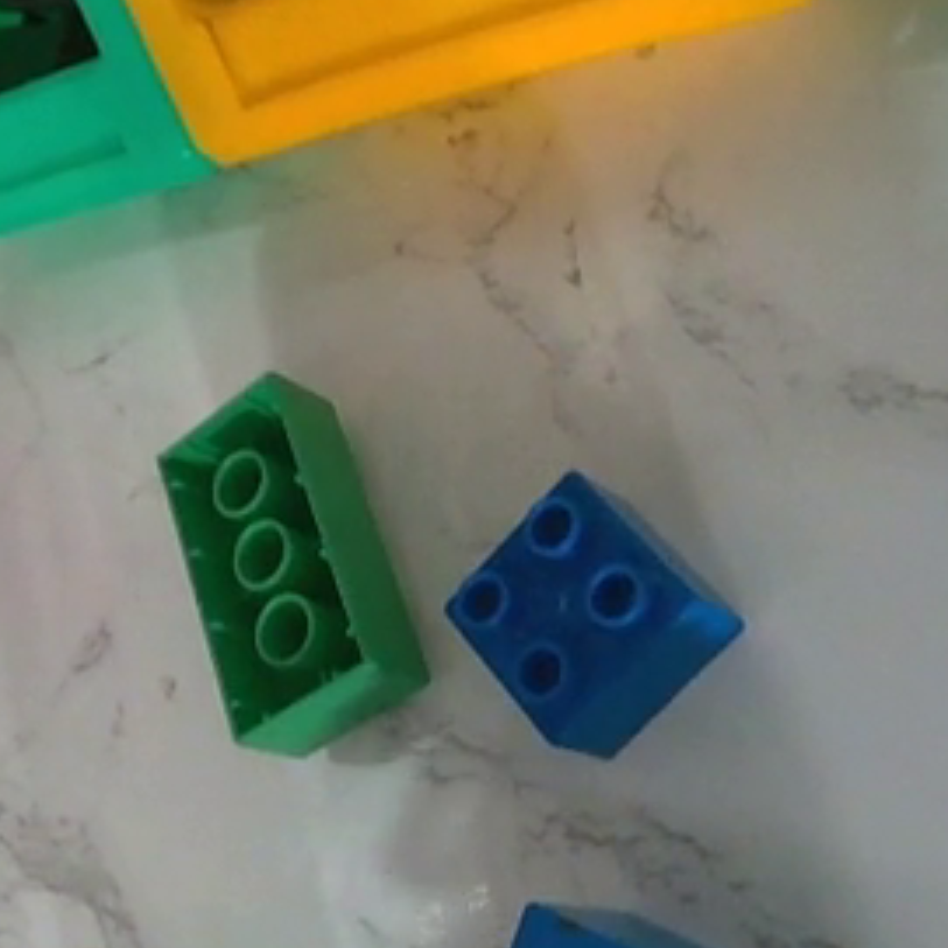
I'm curious how wide the small blue brick at pixel (585, 617) is. Tell me briefly.
Answer: 3.6 centimetres or so.
Not the length, the width: how wide is the green brick at pixel (306, 624)? Tell me briefly.
Answer: About 3.5 centimetres across.
Next: the green brick at pixel (306, 624) or the small blue brick at pixel (585, 617), which is closer to the camera? Tell me briefly.
Answer: The small blue brick.
